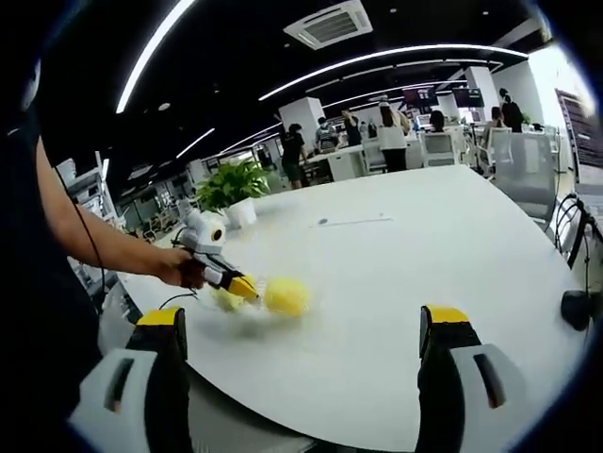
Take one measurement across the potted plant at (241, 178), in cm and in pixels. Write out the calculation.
Physical size ≈ 28.4 cm
Edge pixels: (222, 211), (252, 160)
Apparent size = √((252 - 222)² + (211 - 160)²) = 59 px
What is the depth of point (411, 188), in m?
0.727
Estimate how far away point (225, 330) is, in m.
0.346
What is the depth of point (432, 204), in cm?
54.6
